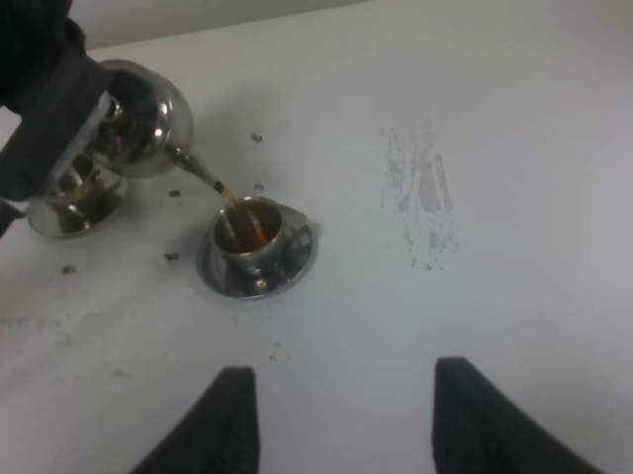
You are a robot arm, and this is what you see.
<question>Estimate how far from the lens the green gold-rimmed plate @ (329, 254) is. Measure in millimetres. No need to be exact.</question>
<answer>I can't find the green gold-rimmed plate in this picture.</answer>
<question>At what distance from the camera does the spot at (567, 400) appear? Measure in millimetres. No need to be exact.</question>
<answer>The depth is 363 mm.</answer>
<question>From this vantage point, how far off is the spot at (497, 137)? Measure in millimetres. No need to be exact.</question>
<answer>I'd say 513 mm.</answer>
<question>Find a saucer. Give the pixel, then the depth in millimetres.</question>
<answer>(298, 259), 453 mm</answer>
